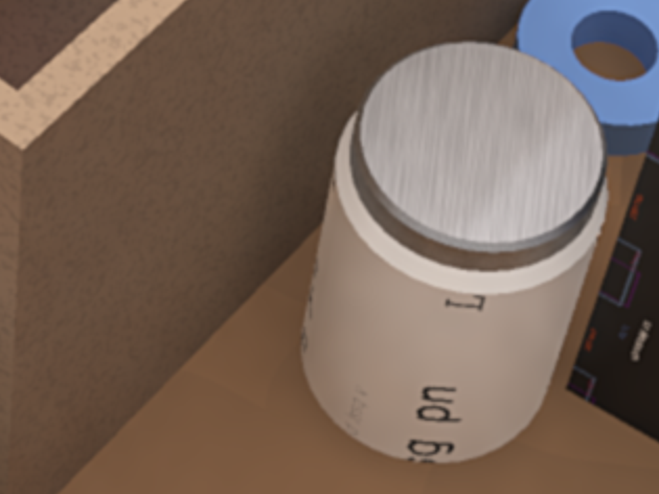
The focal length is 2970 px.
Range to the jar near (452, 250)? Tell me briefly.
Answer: Close to 34.5 inches.
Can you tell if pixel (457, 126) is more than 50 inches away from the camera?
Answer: no
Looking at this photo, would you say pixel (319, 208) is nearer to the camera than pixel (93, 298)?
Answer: no
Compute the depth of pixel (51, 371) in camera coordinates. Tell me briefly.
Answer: Looks like 34.8 inches.
